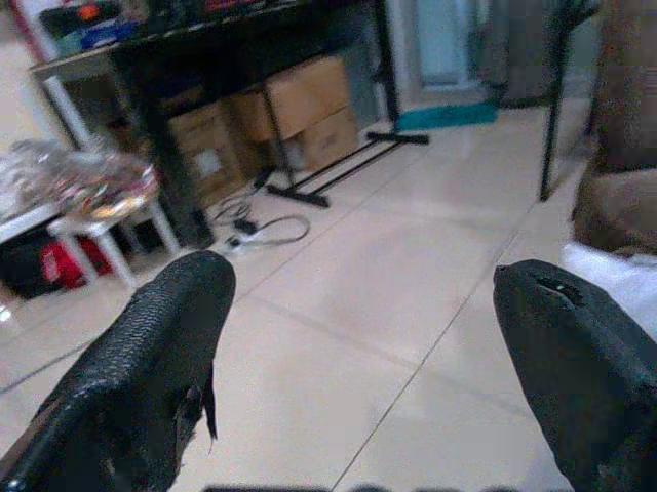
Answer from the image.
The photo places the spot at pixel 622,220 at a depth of 0.6 m.
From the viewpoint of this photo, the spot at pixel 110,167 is 1.2 m away.
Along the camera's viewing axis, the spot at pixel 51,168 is 1.3 m out.
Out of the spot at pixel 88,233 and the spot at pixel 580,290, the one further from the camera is the spot at pixel 88,233.
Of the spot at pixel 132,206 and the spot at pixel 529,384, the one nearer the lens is the spot at pixel 529,384.
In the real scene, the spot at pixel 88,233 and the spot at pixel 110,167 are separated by 0.2 m, point to point.
